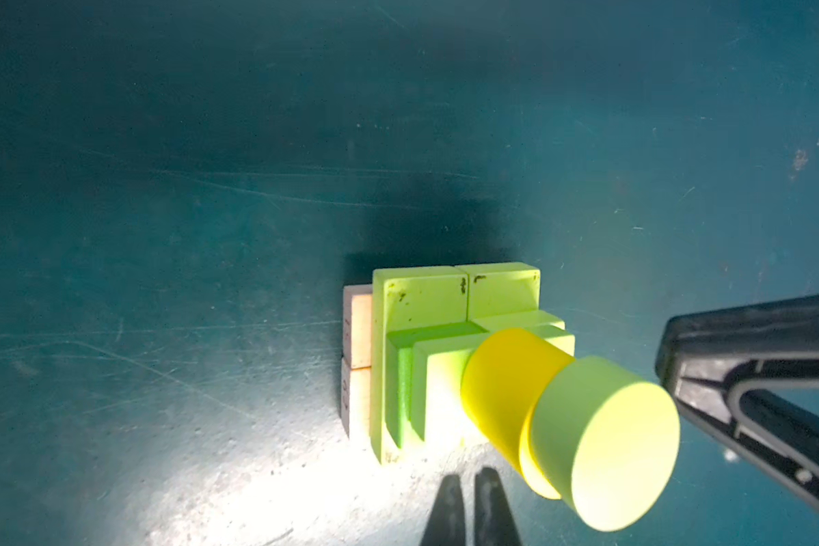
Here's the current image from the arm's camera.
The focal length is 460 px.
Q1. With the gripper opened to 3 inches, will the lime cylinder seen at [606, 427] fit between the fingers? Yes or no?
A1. Yes

